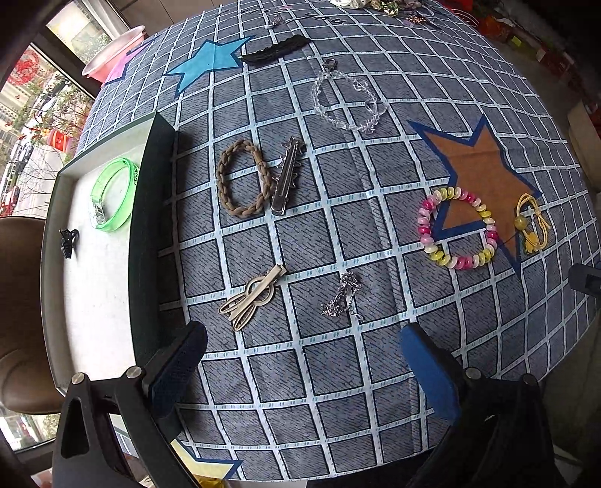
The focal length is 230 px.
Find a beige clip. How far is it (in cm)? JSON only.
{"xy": [252, 297], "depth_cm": 15.0}
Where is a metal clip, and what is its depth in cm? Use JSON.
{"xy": [286, 176], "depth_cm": 15.5}
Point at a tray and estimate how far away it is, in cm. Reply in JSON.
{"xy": [145, 210], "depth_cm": 14.8}
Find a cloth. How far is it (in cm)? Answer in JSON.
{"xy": [394, 158], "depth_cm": 15.6}
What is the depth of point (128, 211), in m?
0.167
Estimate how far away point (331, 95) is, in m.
0.168
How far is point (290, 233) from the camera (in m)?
0.156
